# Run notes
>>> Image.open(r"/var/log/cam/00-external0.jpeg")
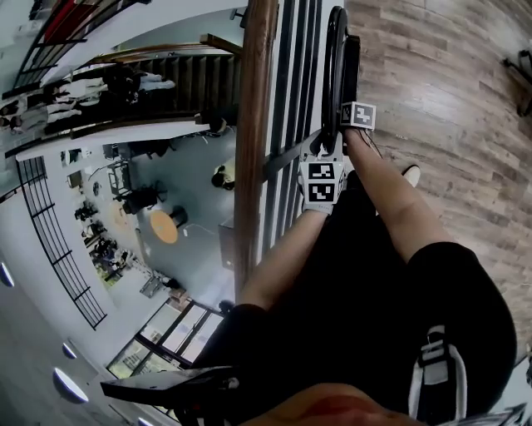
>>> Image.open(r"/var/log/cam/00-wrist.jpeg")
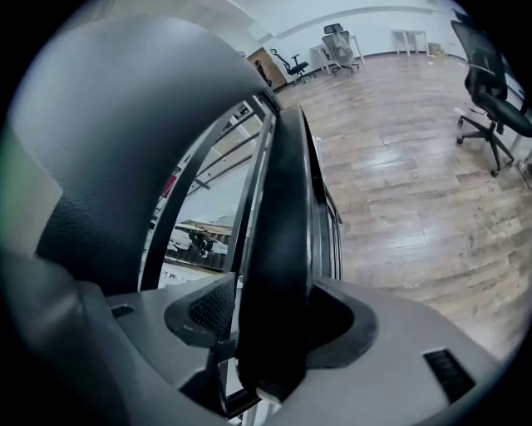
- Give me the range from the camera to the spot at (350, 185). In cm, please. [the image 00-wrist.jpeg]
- 79.7 centimeters
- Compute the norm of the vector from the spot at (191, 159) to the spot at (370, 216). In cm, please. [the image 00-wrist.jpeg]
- 90.0 centimeters
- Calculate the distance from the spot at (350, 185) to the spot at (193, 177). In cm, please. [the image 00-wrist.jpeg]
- 93.4 centimeters
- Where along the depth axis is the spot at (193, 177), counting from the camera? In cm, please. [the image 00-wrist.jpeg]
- 23.7 centimeters
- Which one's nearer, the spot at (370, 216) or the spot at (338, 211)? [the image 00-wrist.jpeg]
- the spot at (370, 216)
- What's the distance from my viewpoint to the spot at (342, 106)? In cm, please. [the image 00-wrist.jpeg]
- 116.6 centimeters
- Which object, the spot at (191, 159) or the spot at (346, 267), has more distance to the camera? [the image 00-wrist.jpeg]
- the spot at (346, 267)
